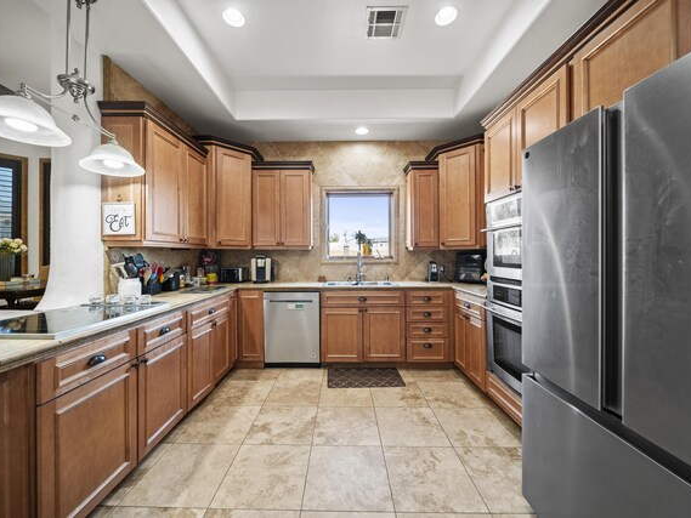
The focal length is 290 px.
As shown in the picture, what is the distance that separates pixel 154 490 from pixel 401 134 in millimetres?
3960

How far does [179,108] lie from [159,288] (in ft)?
6.33

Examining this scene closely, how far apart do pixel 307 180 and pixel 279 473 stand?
291cm

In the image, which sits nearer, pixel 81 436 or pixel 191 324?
pixel 81 436

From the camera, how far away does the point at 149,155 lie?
221 centimetres

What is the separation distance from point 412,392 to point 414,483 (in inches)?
42.9

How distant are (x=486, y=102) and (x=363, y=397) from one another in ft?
10.3

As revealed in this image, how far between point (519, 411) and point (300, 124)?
343cm

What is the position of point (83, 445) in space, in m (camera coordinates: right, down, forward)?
(-1.14, 0.81, 1.22)

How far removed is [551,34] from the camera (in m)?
2.07

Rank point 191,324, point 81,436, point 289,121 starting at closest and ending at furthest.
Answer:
point 81,436 < point 191,324 < point 289,121

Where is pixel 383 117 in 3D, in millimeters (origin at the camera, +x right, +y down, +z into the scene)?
(421, -1609, 3261)

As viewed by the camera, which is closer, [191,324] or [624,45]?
[624,45]

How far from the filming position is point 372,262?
3.85 metres

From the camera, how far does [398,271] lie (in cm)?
387

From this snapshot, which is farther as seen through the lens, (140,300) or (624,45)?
(140,300)

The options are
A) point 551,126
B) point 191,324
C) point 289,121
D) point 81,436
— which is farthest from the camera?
point 289,121

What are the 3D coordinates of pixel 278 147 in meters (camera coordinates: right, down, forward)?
(-0.91, -1.52, 3.87)

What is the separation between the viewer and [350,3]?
2.11 m

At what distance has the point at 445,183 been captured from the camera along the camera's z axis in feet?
10.9

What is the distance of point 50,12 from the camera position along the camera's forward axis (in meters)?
1.83

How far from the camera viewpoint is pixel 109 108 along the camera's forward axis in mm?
2115

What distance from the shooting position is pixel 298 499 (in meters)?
1.46
